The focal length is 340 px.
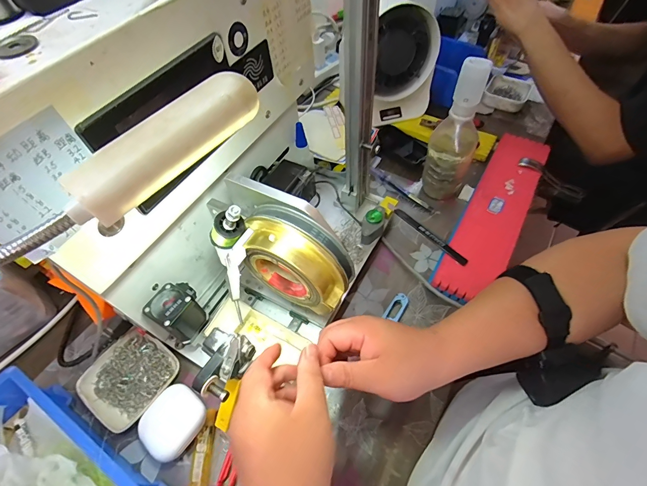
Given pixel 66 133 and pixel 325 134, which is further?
pixel 325 134

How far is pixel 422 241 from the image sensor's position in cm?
51.1

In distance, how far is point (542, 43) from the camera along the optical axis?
520 millimetres

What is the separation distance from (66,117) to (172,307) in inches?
8.34

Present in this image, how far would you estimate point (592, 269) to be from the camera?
0.303 m

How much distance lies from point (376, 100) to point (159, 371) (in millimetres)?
562

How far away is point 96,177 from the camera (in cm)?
11.8

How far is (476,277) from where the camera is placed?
0.451m

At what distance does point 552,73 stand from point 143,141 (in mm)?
611

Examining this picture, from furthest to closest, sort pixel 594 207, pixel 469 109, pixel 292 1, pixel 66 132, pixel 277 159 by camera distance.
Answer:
pixel 594 207, pixel 277 159, pixel 469 109, pixel 292 1, pixel 66 132

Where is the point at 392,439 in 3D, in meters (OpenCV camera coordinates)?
(0.077, 0.218, 0.373)

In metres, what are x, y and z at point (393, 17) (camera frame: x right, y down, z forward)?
(0.112, -0.360, 0.538)

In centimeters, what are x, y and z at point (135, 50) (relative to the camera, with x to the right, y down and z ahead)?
(-12.5, -12.8, 22.3)

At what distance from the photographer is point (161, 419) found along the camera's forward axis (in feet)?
1.222

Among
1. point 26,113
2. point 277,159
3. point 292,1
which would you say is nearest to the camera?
point 26,113

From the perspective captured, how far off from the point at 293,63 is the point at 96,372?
1.449 feet

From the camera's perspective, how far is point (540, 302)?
30.4cm

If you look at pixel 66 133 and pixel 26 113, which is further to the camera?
pixel 66 133

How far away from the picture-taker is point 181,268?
0.406 meters

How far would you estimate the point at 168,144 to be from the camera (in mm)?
127

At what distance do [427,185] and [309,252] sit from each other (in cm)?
33.4

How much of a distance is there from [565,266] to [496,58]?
1.894 feet
